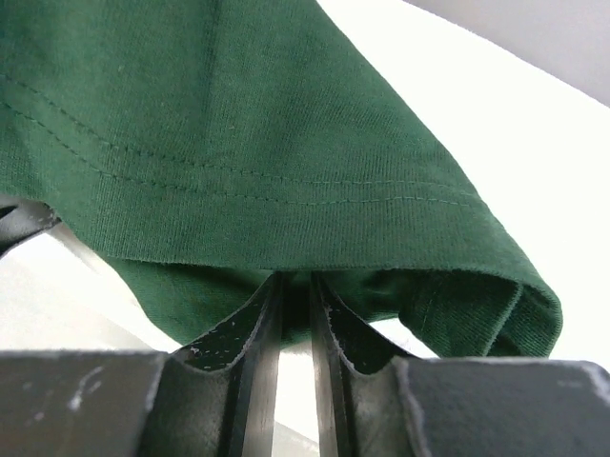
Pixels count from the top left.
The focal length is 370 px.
How far is the surface at (22, 188) from where the picture was taken, in cm?
11.9
is the camera less than 6 cm away from the surface at (410, 45)
no
Say the depth of the surface at (204, 138). I need it in cm.
12.1
Is distance camera to the surface at (63, 319) smaller than 7 cm?
no
Report the depth value at the surface at (172, 126). I need it in cm.
11.9
